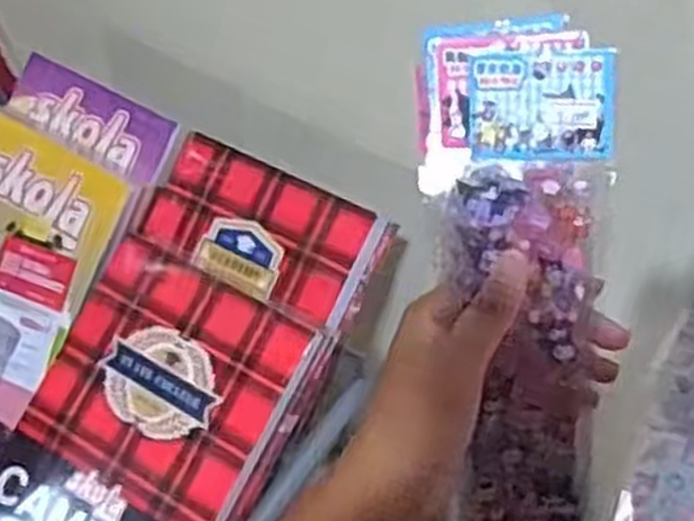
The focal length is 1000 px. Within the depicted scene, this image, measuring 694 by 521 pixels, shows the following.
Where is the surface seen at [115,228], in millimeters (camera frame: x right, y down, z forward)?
(-175, -25, 787)

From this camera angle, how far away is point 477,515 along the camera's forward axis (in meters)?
0.484

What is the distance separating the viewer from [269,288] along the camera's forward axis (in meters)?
0.764

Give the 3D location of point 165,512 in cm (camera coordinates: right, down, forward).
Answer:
(-12.3, 17.1, 71.2)

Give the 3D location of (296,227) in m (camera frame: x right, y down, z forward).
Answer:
(-0.038, -0.026, 0.777)

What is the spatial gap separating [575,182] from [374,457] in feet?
0.468

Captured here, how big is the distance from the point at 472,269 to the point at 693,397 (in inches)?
4.85

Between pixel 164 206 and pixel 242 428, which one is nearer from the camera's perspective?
pixel 242 428

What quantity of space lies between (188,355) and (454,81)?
0.385 metres

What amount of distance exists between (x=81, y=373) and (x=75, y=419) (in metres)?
0.033

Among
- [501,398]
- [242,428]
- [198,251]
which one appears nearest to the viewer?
[501,398]

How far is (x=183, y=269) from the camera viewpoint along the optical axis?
776 mm

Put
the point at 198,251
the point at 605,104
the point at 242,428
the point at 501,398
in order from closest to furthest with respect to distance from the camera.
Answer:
the point at 605,104
the point at 501,398
the point at 242,428
the point at 198,251

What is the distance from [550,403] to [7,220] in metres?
0.527

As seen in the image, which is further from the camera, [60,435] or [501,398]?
[60,435]

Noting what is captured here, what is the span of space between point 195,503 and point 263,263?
179 millimetres

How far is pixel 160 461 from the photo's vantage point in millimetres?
724

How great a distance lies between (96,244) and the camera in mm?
788

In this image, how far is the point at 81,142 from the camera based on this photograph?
33.02 inches

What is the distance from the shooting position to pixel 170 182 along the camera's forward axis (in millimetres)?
818

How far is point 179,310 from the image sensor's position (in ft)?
2.527

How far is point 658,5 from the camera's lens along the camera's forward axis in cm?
54.2

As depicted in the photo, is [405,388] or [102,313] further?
[102,313]
